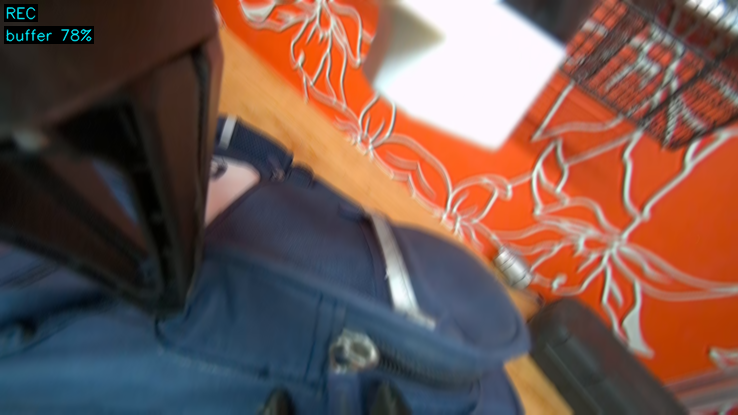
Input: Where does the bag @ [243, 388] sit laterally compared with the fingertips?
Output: From here, 28 mm left.
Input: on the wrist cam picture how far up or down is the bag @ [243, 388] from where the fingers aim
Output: A correction of 4 mm up.
